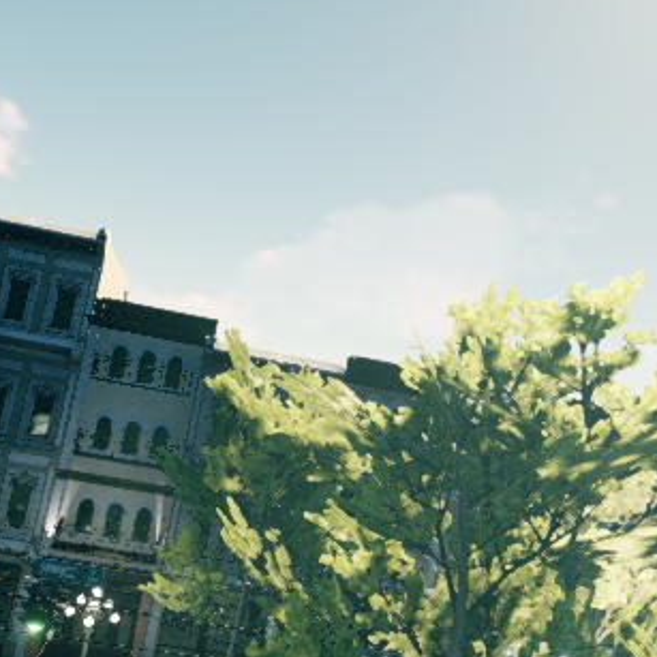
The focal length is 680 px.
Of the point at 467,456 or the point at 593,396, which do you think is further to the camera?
the point at 467,456

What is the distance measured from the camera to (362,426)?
321 inches

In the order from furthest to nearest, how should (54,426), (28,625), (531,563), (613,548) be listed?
(54,426) → (28,625) → (531,563) → (613,548)

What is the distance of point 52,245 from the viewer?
77.0 ft

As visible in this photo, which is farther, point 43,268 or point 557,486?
point 43,268

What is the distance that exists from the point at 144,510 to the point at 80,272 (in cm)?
855

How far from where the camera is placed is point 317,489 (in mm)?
21949

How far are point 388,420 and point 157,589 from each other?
13.0 metres

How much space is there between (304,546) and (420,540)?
11.7 metres

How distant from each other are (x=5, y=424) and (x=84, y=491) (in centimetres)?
356

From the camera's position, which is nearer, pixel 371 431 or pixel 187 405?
pixel 371 431

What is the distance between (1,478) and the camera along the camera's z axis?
2214cm

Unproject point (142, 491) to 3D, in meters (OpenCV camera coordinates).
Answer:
(-6.48, 5.62, 23.22)

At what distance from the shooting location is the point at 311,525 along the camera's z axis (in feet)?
65.1

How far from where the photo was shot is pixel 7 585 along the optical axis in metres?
21.9

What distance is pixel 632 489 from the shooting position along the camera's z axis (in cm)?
904

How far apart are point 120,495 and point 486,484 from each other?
1752 cm

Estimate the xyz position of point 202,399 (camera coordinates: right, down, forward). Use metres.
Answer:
(-4.48, 2.49, 23.63)

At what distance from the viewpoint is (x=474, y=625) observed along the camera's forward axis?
8593mm

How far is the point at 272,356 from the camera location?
24.0 m

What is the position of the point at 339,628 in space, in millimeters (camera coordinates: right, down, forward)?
(84, 3205, 7373)

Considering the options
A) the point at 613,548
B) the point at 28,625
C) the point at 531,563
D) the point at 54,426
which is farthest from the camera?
the point at 54,426

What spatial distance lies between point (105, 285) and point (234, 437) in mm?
10854
